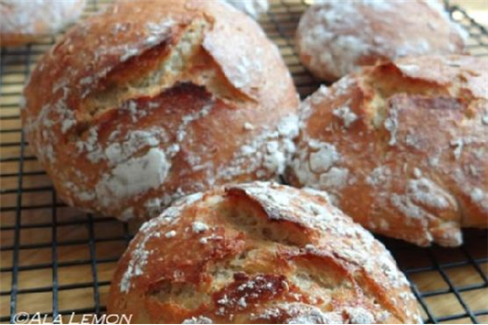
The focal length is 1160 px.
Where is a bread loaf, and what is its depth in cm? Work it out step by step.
Pixel: (402, 147)
Opposite edges: (299, 137), (487, 156)
Size in the image = √((487 - 299)² + (156 - 137)²) = 189 px
Physical size ≈ 9.0 cm
Distance from the camera = focal length × physical size / size in the image = 1160 × 9.0 / 189 = 55.2 cm
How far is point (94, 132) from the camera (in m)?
0.55
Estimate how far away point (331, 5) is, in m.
0.69
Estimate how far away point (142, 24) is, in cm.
56.8
